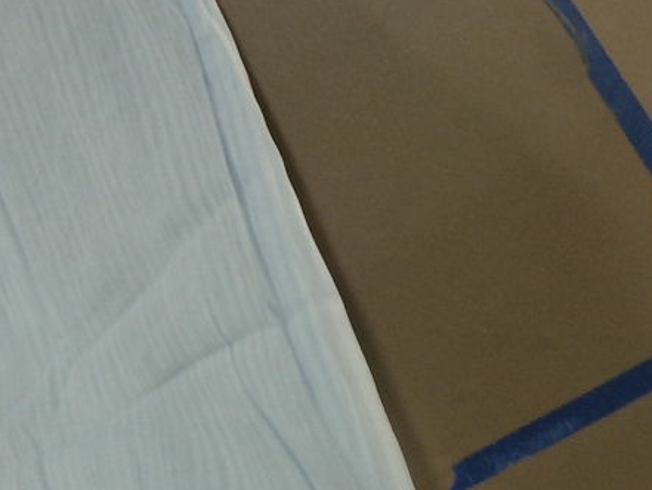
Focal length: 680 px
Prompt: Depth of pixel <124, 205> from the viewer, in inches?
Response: 11.2 in

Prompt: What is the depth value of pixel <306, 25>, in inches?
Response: 10.7 in

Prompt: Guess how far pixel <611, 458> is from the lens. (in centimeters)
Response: 23.1 cm

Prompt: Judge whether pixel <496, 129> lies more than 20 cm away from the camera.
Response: Yep

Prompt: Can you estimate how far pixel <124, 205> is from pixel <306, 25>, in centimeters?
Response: 10.4 cm

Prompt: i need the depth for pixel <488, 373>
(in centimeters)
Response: 24.4 cm

